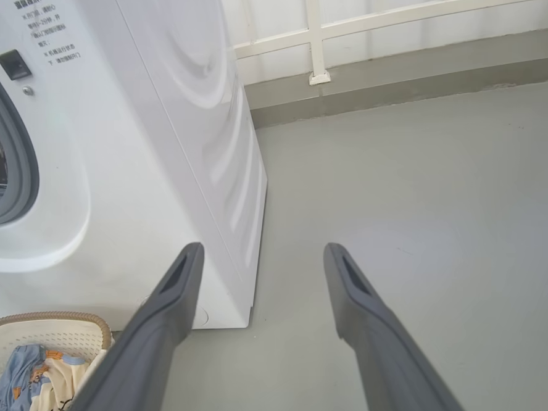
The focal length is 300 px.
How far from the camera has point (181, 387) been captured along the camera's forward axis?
461mm

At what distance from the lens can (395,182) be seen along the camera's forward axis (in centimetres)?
70.9

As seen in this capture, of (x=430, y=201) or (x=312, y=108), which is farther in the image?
(x=312, y=108)

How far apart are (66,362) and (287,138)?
2.550 feet

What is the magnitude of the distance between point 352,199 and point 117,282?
0.504 metres

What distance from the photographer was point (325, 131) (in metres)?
0.946

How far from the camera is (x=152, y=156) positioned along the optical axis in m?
0.276

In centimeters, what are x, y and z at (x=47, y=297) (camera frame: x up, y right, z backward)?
(-15.1, -37.0, -46.4)

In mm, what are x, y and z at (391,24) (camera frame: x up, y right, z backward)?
(545, 353, -912)

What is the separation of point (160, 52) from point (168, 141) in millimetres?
94

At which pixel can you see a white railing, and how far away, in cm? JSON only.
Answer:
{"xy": [316, 31], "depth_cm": 90.8}

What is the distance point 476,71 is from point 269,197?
729 millimetres

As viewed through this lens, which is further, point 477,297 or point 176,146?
point 477,297

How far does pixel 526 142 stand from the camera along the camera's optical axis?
717mm

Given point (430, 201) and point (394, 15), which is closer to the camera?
point (430, 201)

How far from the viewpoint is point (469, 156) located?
2.372 feet

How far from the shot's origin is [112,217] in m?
0.333

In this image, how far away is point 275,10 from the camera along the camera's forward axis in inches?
36.57
